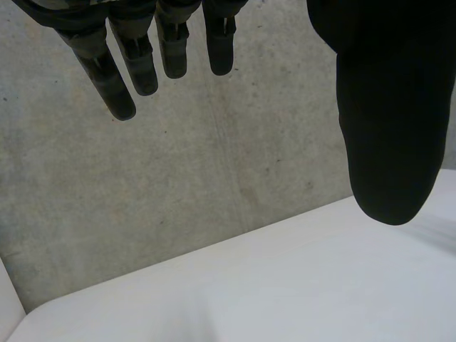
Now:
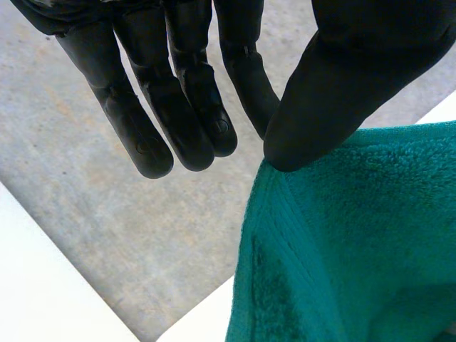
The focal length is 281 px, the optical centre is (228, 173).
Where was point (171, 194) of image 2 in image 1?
[114, 167]
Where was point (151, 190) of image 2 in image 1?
[95, 155]
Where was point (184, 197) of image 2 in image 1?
[127, 176]
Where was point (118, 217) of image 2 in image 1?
[48, 169]
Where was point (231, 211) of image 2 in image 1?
[167, 207]
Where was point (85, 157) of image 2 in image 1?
[36, 93]
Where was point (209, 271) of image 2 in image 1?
[122, 255]
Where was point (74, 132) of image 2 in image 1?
[34, 61]
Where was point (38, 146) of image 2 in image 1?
out of view
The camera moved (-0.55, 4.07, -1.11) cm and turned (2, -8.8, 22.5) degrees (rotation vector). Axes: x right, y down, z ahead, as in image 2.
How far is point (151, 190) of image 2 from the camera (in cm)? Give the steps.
Same point in image 1: (95, 155)
Lens distortion: small
Corrected for the turn = (95, 155) rotated by (-2, 8.8, -22.5) degrees = (148, 207)
Shift in y = 207 − 190 = 17 px
Pixels from centre = 207 − 173 = 34 px
Depth = (focal length × move down − pixels from centre × move ahead) ÷ shift = (281 × 4.07 − 34 × (-1.11)) ÷ 17 = (1143.67 − (-37.74)) ÷ 17 = 1181.41 ÷ 17 = 69.5 cm
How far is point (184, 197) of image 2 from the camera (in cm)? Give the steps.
Same point in image 1: (127, 176)
Lens distortion: small
Corrected for the turn = (127, 176) rotated by (-2, 8.8, -22.5) degrees = (183, 214)
Shift in y = 214 − 197 = 17 px
Pixels from centre = 214 − 173 = 41 px
Depth = (focal length × move down − pixels from centre × move ahead) ÷ shift = (281 × 4.07 − 41 × (-1.11)) ÷ 17 = (1143.67 − (-45.51)) ÷ 17 = 1189.18 ÷ 17 = 70.0 cm
